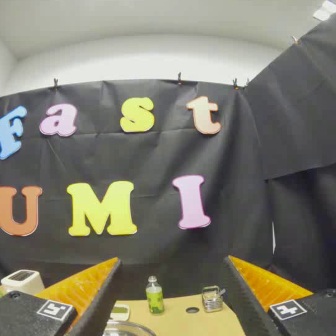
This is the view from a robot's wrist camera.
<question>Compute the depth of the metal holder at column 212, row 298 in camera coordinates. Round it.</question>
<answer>57 centimeters</answer>
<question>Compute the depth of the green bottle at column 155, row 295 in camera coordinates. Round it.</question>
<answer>57 centimeters</answer>
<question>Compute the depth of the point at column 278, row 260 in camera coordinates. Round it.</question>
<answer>81 centimeters</answer>
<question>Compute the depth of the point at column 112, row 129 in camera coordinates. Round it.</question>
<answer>100 centimeters</answer>
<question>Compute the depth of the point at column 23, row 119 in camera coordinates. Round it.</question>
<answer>87 centimeters</answer>
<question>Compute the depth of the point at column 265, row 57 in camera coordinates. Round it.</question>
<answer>133 centimeters</answer>
